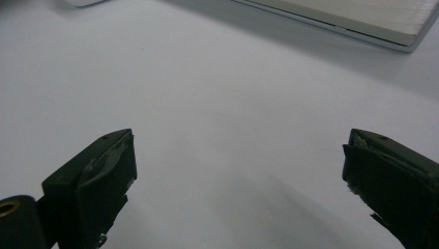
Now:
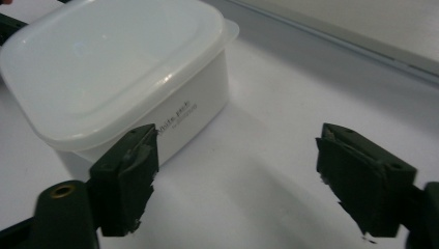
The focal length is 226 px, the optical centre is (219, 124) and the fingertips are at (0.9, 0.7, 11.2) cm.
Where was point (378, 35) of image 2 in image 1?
[322, 8]
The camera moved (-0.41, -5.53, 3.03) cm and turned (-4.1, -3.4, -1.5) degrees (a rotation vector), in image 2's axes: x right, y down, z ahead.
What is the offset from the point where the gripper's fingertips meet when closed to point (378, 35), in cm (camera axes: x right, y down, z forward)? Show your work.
Match in image 1: (322, 8)
Lens distortion: small
With the camera's turn undone = (322, 8) rotated by (4.1, 3.4, 1.5) degrees = (347, -14)
Parallax in y = -14 - 35 = -49 px
Pixels from centre = -14 - 124 = -138 px
Depth = (focal length * move down - pixels from centre * move ahead) / parallax = (226 * (-5.53) - (-138) * 3.03) / (-49) = (-1249.78 - (-418.14)) / (-49) = -831.64 / (-49) = 17.0 cm
Right of the camera = (x - centre x) * depth / focal length = (378 - 219) * 17.0 / 226 = 12.0 cm
Down from the camera = (y - centre y) * depth / focal length = (35 - 124) * 17.0 / 226 = -6.7 cm
From the fingertips = (right, down, depth) - fingertips = (12.0, -6.7, 17.0) - (0.9, 0.7, 11.2) = (11.1, -7.4, 5.8) cm
Would closing now pinch that exact spot? no
